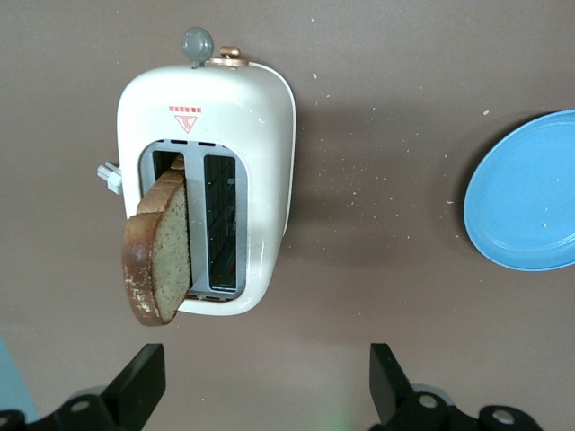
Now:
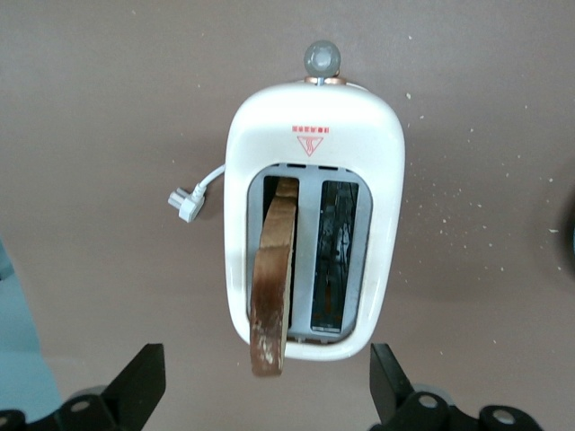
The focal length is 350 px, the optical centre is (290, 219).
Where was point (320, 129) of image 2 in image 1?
[193, 109]
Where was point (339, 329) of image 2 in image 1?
[235, 288]
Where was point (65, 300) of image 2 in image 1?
[8, 269]
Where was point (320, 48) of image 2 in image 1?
[192, 34]
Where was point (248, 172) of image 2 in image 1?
[137, 148]
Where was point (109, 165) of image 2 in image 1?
[39, 139]
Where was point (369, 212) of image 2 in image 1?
[246, 183]
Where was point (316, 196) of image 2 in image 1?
[199, 169]
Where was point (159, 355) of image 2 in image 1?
on the gripper
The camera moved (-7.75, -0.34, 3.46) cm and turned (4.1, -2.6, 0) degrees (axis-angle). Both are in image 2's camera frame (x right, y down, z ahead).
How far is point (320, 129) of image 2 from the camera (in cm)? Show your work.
In image 1: (193, 109)
Lens distortion: small
Without the rotation = (193, 109) rotated by (-4.1, 2.6, 0) degrees = (212, 137)
Shift in x = 212 - 320 = -108 px
Pixels from centre = 212 - 290 = -78 px
Depth = (focal length * move right - pixels from centre * move ahead) / shift = (350 * (-7.75) - (-78) * 3.46) / (-108) = (-2712.5 - (-269.88)) / (-108) = -2442.62 / (-108) = 22.6 cm
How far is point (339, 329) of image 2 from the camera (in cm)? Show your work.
In image 1: (235, 288)
Lens distortion: small
Without the rotation = (235, 288) rotated by (-4.1, 2.6, 0) degrees = (250, 314)
Shift in x = 250 - 339 = -89 px
Pixels from centre = 250 - 290 = -40 px
Depth = (focal length * move right - pixels from centre * move ahead) / shift = (350 * (-7.75) - (-40) * 3.46) / (-89) = (-2712.5 - (-138.4)) / (-89) = -2574.1 / (-89) = 28.9 cm
